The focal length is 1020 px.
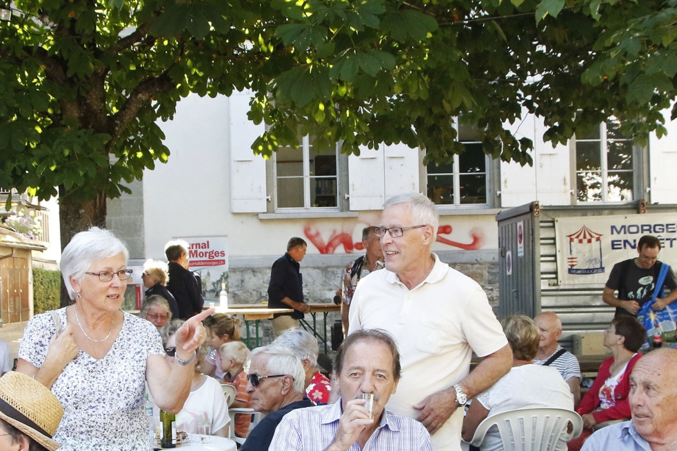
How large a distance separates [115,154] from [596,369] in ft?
20.4

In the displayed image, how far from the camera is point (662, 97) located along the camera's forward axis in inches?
304

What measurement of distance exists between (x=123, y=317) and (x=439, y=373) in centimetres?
121

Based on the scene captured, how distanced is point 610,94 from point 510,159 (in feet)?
4.55

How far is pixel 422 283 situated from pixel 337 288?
12805 millimetres

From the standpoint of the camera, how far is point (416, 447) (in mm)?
3360

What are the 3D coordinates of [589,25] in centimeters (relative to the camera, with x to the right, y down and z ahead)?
(168, -133, 705)

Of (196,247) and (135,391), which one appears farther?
(196,247)

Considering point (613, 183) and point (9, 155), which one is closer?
point (9, 155)

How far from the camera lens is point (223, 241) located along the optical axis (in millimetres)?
11956

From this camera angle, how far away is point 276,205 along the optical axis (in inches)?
677

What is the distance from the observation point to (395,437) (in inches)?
132

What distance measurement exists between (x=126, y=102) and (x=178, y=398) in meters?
4.99

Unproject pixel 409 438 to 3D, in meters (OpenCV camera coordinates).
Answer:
(0.24, 0.71, 3.36)

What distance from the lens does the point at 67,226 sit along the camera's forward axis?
765cm

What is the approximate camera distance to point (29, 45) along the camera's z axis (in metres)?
7.82

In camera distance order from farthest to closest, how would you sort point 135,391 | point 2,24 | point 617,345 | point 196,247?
point 196,247, point 2,24, point 617,345, point 135,391

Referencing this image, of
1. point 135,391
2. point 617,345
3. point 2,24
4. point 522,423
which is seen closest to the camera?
point 135,391

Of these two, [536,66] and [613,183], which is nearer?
[536,66]

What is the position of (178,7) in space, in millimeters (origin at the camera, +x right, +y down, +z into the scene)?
(-955, -1293, 6154)

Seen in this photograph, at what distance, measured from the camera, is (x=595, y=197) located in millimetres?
17603

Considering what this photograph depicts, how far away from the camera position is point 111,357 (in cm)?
347

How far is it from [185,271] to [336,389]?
339 inches
